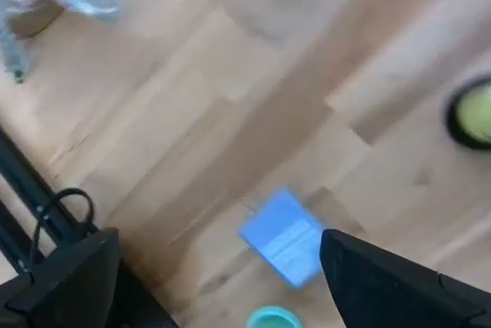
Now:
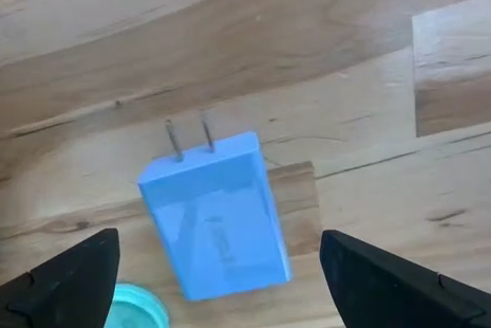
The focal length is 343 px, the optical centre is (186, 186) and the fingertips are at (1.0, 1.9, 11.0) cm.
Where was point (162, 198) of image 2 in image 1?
[254, 235]
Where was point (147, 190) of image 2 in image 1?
[247, 236]
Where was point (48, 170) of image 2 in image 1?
[191, 258]
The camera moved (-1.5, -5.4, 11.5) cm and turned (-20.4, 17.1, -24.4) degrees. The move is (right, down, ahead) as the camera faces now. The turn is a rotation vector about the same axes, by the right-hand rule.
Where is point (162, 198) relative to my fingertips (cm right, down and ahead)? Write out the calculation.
Match in image 1: (254, 235)
Lens distortion: small
With the camera's turn undone = (254, 235) rotated by (20.4, -17.1, 24.4) degrees = (153, 116)
Parallax in y = 116 − 198 = -82 px
Pixels from centre = 116 − 186 = -70 px
Depth = (focal length × move down − pixels from centre × move ahead) / parallax = (343 × (-5.4) − (-70) × 11.5) / (-82) = (-1852.2 − (-805)) / (-82) = -1047.2 / (-82) = 12.8 cm
Right of the camera = (x − centre x) × depth / focal length = (162 − 186) × 12.8 / 343 = -0.9 cm
Down from the camera = (y − centre y) × depth / focal length = (198 − 186) × 12.8 / 343 = 0.4 cm
From the fingertips = (right, down, depth) − fingertips = (-0.9, 0.4, 12.8) − (1.0, 1.9, 11.0) = (-1.9, -1.5, 1.8) cm
If I closed now, would that point be between the fingertips? no
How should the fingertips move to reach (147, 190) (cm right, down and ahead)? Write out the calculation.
Match in image 1: (247, 236)
Lens distortion: small
With the camera's turn undone = (247, 236) rotated by (20.4, -17.1, 24.4) degrees = (146, 114)
Parallax in y = 114 − 190 = -76 px
Pixels from centre = 114 − 186 = -72 px
Depth = (focal length × move down − pixels from centre × move ahead) / parallax = (343 × (-5.4) − (-72) × 11.5) / (-76) = (-1852.2 − (-828)) / (-76) = -1024.2 / (-76) = 13.5 cm
Right of the camera = (x − centre x) × depth / focal length = (147 − 186) × 13.5 / 343 = -1.5 cm
Down from the camera = (y − centre y) × depth / focal length = (190 − 186) × 13.5 / 343 = 0.2 cm
From the fingertips = (right, down, depth) − fingertips = (-1.5, 0.2, 13.5) − (1.0, 1.9, 11.0) = (-2.5, -1.7, 2.5) cm
If I closed now, would that point be between the fingertips? no
